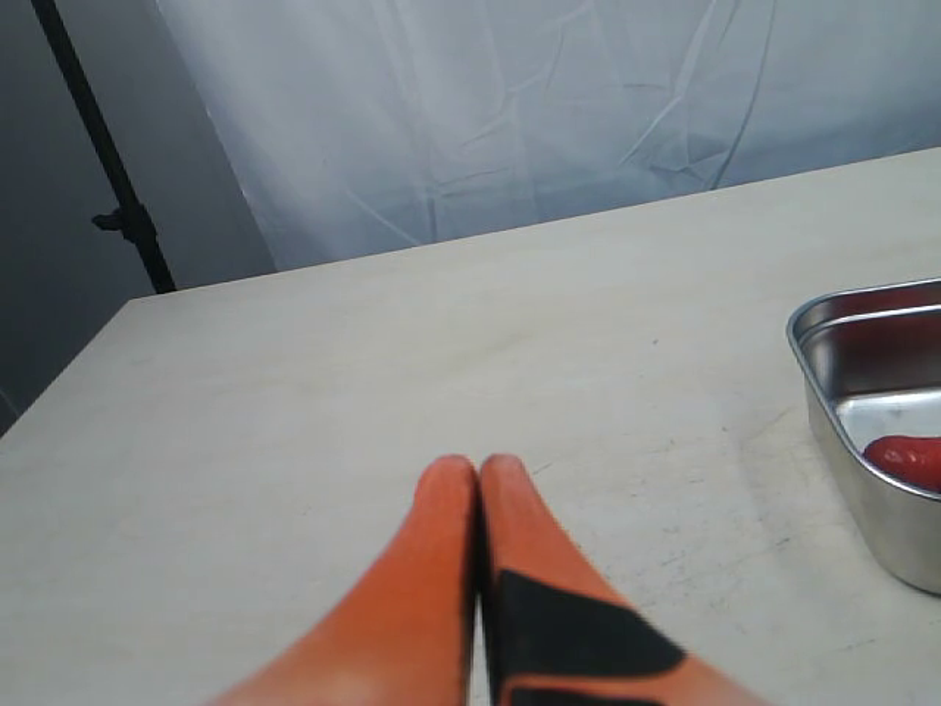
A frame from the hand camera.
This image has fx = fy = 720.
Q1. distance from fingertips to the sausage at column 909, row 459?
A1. 28.9 centimetres

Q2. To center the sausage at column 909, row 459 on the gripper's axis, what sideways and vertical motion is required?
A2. 19.7 centimetres to the right, 10.3 centimetres down

